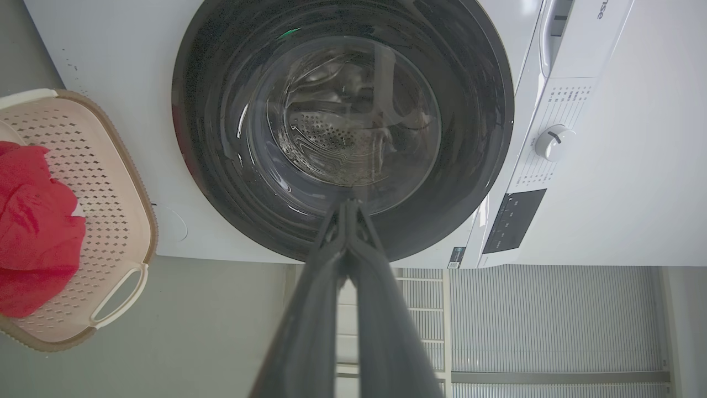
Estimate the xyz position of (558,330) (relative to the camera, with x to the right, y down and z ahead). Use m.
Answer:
(1.167, 0.786, 1.480)

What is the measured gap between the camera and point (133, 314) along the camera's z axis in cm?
59.4

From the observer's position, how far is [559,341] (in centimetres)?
146.1

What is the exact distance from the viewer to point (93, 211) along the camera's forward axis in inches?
17.59

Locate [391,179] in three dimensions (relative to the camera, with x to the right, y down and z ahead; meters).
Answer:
(0.072, -0.020, 0.492)

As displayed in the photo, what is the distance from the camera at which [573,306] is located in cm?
148.9

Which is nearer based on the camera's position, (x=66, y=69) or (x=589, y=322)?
(x=66, y=69)

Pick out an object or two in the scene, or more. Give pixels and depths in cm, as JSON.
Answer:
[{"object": "door", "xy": [220, 110], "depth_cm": 39.2}]

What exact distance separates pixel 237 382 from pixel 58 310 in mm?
954

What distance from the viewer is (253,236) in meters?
0.496

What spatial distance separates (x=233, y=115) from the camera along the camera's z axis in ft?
1.326

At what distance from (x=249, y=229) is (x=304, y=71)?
0.936 feet

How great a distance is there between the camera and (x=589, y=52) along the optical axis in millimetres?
354

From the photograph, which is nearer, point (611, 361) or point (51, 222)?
point (51, 222)

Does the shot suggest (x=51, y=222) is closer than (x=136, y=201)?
Yes

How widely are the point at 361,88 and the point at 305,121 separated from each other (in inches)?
4.53

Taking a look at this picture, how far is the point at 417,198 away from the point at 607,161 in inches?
13.63

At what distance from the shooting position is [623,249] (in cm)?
61.2
